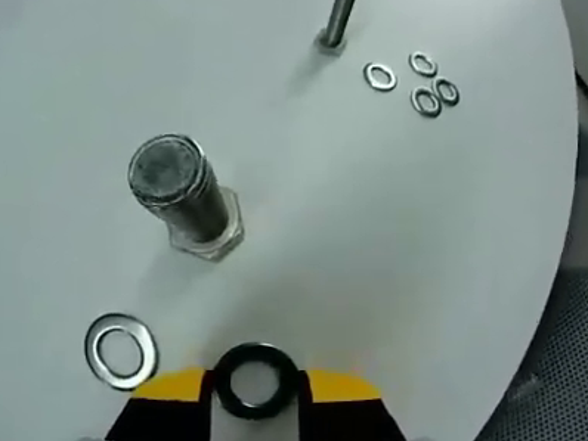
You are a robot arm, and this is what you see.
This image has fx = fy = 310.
> If you stretched a string from the white table at 24,139 straight to the thick threaded stud at 182,193, how long would it be (cm)? Digits only.
14.3
> From this vantage point, how far off is the thin upright bolt at 339,3 (cm)? Digits only.
12.0
> How far away does the white table at 24,139 sit from the point where this was shot (cm)? Digits only.
12.2
